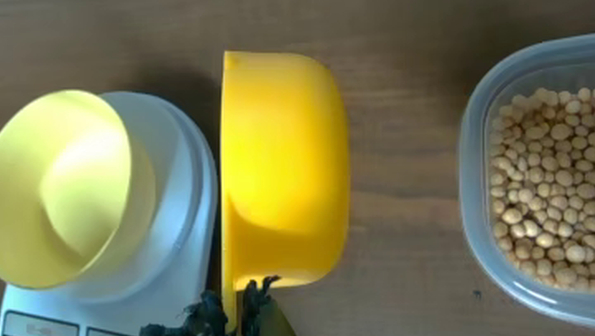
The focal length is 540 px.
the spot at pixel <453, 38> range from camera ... 34 centimetres
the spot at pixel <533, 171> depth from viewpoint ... 26 centimetres
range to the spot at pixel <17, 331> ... 35 centimetres
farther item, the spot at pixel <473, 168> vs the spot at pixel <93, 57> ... The spot at pixel <93, 57>
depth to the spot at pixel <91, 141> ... 33 centimetres
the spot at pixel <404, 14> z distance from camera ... 35 centimetres
